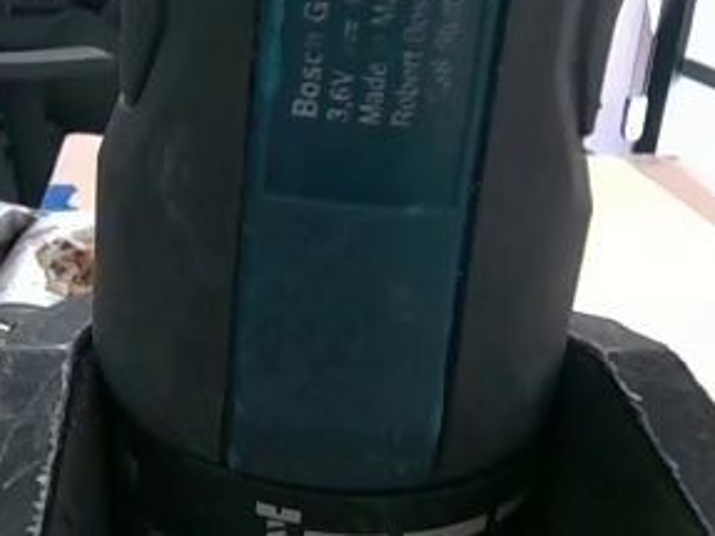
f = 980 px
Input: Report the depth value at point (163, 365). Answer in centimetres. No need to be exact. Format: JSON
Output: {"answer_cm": 7}
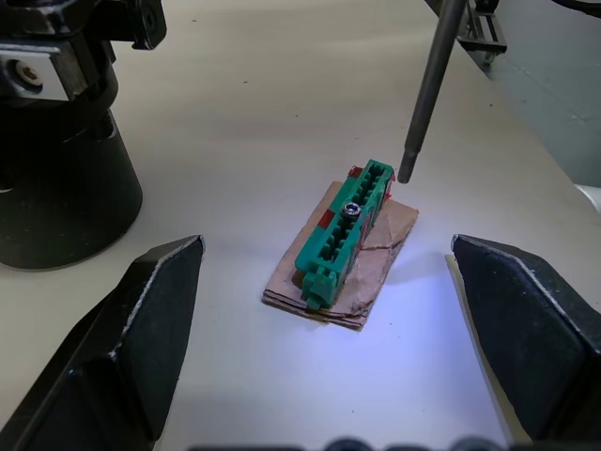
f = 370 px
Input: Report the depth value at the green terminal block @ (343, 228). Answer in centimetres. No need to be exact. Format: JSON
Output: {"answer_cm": 10}
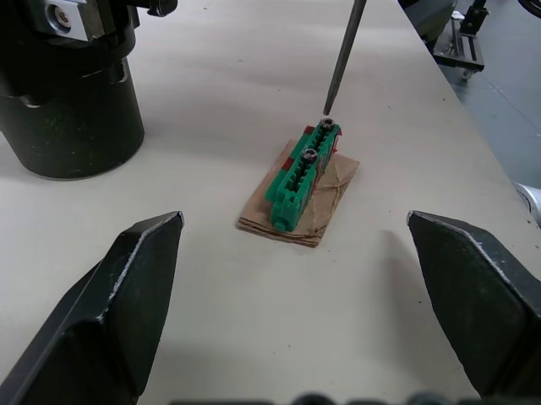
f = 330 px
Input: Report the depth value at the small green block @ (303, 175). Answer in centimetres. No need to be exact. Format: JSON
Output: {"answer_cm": 11}
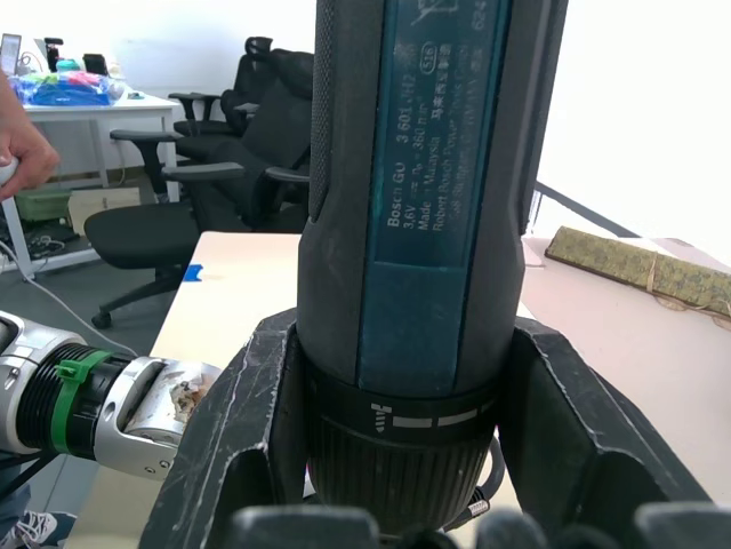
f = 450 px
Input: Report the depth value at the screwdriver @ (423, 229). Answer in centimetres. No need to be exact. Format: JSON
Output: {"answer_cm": 6}
